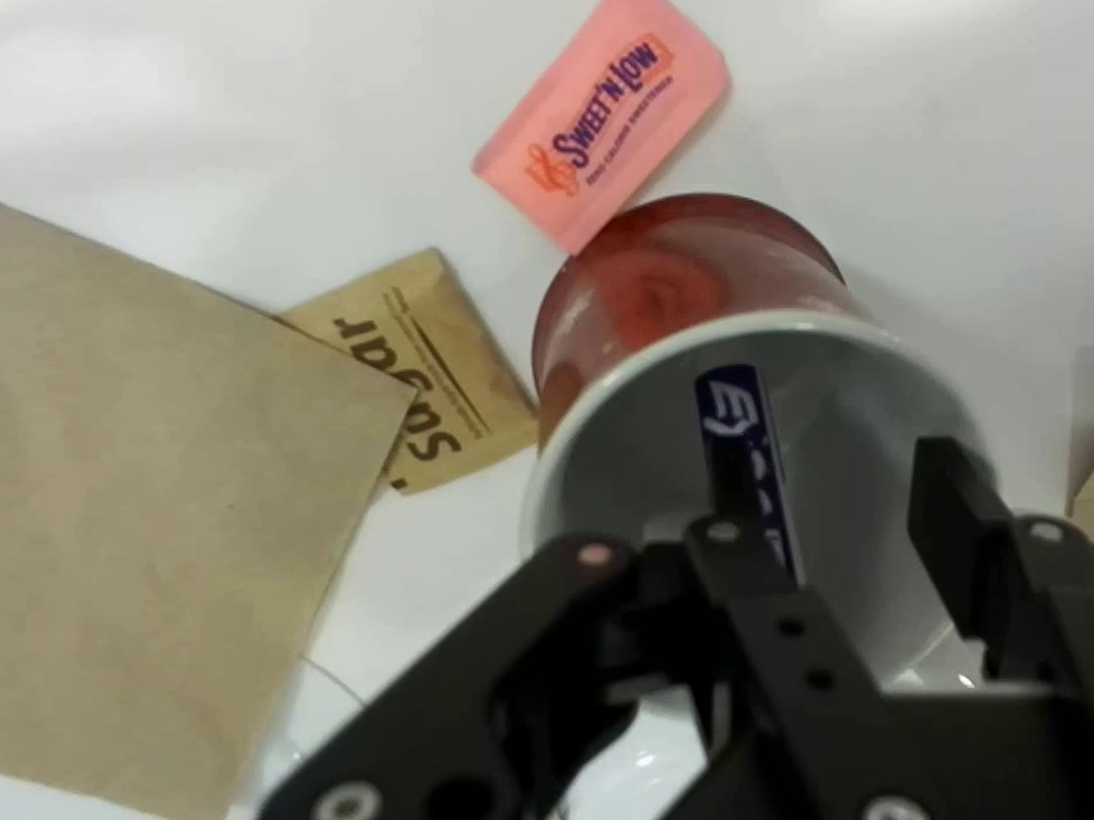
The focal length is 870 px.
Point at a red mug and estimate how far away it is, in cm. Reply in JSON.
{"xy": [739, 260], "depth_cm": 18.1}
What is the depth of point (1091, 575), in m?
0.115
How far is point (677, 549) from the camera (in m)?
0.131
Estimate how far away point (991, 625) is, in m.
0.131
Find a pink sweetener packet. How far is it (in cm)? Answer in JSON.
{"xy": [609, 112], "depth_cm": 20.5}
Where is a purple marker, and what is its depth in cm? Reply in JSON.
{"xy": [734, 400], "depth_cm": 19.3}
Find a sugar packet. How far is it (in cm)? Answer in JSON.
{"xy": [420, 373], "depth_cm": 23.3}
